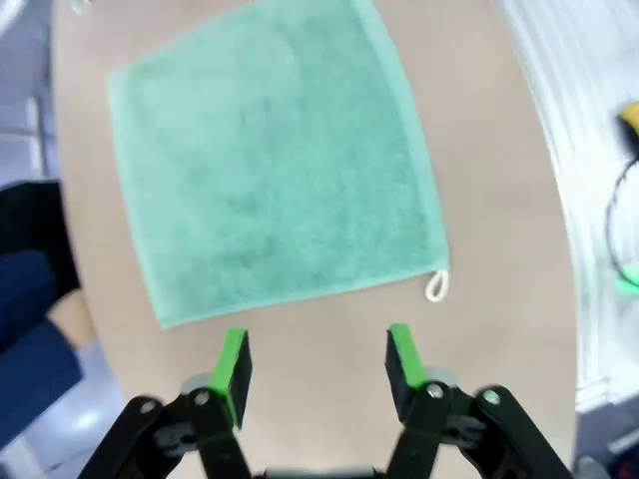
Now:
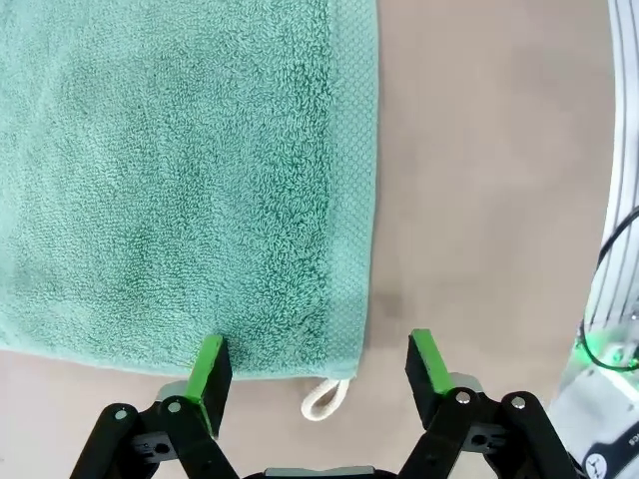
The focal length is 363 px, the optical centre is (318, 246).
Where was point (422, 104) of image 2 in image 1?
[444, 138]
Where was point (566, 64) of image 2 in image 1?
[503, 98]
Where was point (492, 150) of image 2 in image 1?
[479, 148]
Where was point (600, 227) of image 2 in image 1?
[551, 167]
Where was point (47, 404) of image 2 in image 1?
[268, 344]
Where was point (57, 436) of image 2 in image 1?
[269, 373]
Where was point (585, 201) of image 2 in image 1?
[536, 157]
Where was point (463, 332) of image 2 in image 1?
[496, 236]
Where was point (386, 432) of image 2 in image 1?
[476, 308]
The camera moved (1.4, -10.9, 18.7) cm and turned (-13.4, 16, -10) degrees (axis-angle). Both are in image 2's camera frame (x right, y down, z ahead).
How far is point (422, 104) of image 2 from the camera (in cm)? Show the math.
In image 1: (444, 138)
Lens distortion: too large to triangulate
Depth by eye ≈ 12.8 cm
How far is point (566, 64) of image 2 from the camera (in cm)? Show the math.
In image 1: (503, 98)
Lens distortion: too large to triangulate
Depth by eye ≈ 12.0 cm
